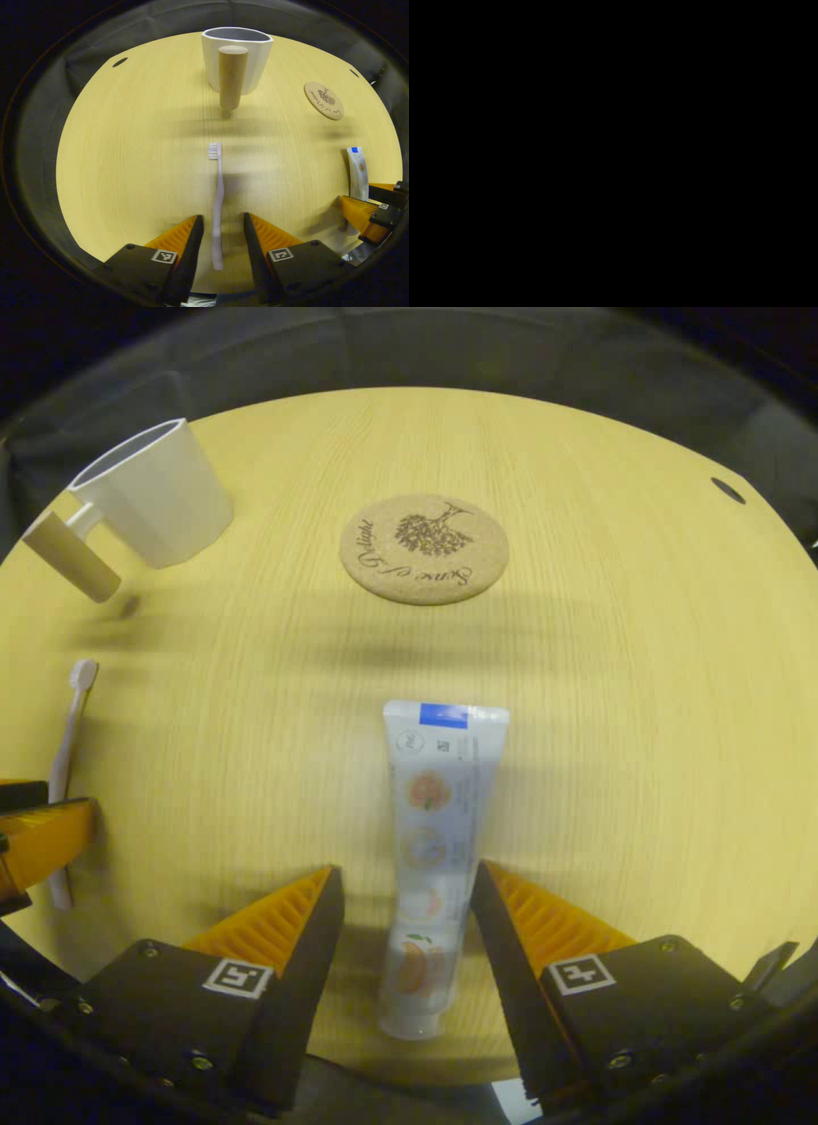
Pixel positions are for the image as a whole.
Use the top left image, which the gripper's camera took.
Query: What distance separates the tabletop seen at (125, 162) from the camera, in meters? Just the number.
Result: 0.157
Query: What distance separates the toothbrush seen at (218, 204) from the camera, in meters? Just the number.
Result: 0.129
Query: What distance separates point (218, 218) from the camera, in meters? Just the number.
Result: 0.124
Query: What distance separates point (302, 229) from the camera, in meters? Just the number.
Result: 0.108
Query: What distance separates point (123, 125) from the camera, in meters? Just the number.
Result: 0.172
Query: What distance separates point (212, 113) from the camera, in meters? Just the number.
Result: 0.158
